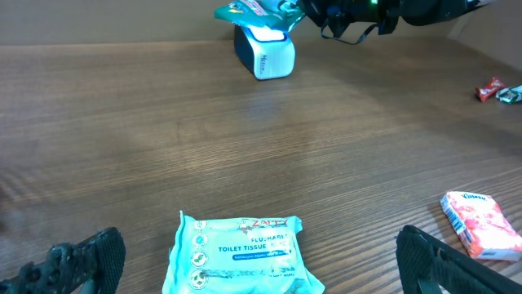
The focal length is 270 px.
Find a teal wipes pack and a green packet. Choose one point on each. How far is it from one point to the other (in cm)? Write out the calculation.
Teal wipes pack: pixel (234, 256), depth ≈ 21.8 cm
Green packet: pixel (276, 15), depth ≈ 44.6 cm
Offset across the image ≈ 31.8 cm
Depth offset = 44.6 - 21.8 = 22.8 cm
Straight-line distance = sqrt(offset across the image^2 + depth offset^2) = sqrt(31.8^2 + 22.8^2) = 39.1 cm
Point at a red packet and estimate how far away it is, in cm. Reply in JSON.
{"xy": [495, 86], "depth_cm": 60.3}
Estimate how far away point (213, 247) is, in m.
0.220
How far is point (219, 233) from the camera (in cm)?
22.8
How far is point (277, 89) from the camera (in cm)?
48.4
